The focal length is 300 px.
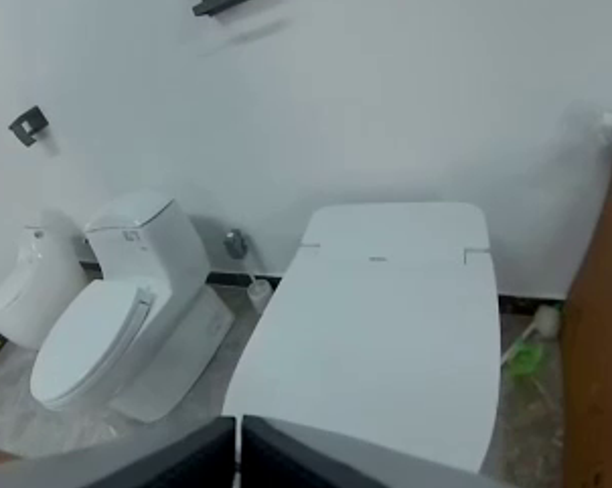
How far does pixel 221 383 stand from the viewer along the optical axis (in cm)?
102.4

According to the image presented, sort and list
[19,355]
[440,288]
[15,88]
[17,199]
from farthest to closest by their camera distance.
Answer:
[17,199] > [19,355] > [15,88] > [440,288]

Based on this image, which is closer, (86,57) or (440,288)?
(440,288)

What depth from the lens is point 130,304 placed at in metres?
0.768

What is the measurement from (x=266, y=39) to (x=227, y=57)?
11.5 cm

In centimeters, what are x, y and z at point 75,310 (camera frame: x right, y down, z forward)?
(-75.4, 21.5, 81.4)

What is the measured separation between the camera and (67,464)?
0.171 ft

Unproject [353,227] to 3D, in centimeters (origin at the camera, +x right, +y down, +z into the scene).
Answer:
(11.0, -3.8, 72.1)

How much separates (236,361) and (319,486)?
1.123 m

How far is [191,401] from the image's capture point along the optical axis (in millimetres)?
984

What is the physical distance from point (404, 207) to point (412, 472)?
70.3cm

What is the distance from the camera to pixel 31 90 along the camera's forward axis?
2.977 feet

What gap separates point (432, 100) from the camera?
2.142 feet

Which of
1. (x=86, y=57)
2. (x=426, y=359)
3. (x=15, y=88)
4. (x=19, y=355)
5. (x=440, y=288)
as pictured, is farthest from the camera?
(x=19, y=355)

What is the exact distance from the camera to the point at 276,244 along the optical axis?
1.116m

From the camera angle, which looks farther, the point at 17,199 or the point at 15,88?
the point at 17,199

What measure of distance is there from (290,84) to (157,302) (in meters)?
0.722

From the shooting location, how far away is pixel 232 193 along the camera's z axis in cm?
101.5

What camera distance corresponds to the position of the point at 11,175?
55.18 inches

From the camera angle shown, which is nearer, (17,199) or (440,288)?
(440,288)

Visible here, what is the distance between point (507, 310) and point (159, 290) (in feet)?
3.780

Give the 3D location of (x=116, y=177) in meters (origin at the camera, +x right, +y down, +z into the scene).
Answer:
(-0.793, -0.304, 1.136)

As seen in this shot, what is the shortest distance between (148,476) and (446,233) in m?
0.671
